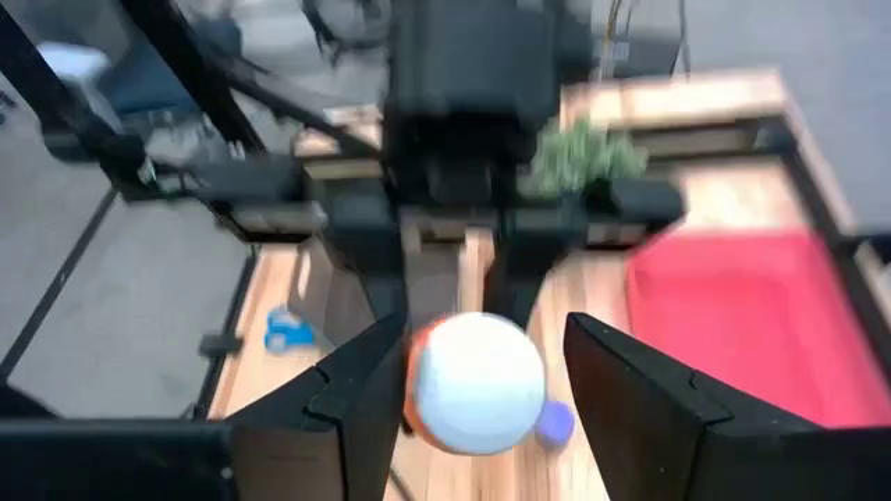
Can you estimate how wide the white cap at (x=481, y=368) actually is (cm)? Number only.
2.5

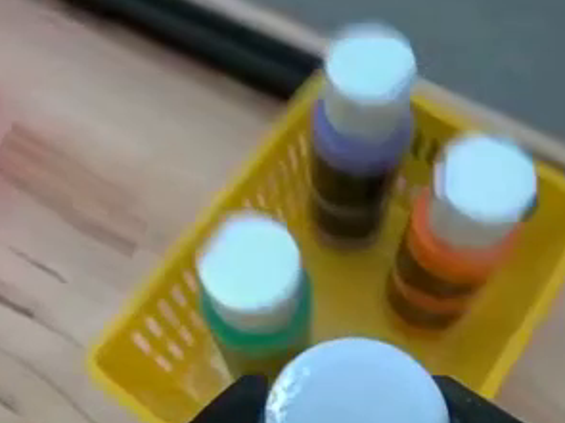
Can you estimate how wide the bottle at (x=468, y=211) actually is (cm)? Number only.
3.1

